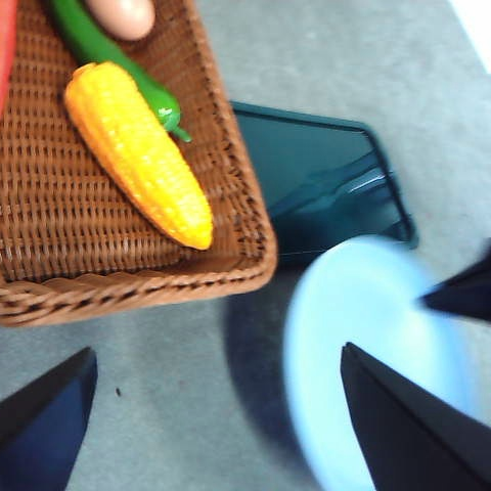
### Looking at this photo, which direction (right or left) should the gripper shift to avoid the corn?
right

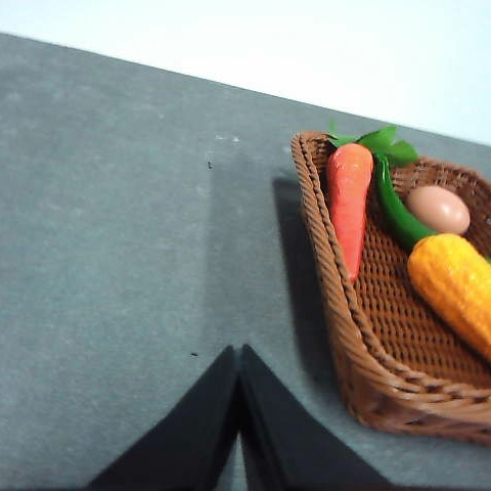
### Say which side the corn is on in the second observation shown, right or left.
right

